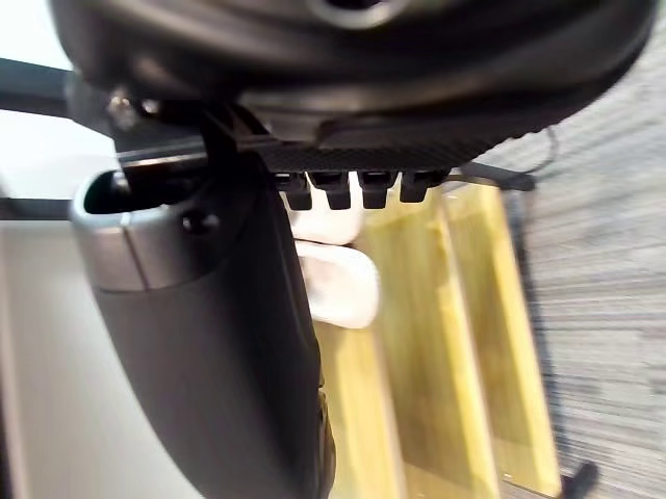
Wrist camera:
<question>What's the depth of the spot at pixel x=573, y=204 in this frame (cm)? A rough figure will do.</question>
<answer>57 cm.</answer>
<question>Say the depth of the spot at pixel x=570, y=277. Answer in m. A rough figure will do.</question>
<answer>0.58 m.</answer>
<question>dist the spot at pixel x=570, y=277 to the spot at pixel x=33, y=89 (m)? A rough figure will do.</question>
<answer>0.74 m.</answer>
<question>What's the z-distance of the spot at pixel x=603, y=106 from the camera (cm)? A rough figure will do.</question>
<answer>53 cm.</answer>
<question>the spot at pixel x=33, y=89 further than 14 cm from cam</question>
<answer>Yes.</answer>
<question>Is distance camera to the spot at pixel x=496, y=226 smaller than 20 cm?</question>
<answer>No.</answer>
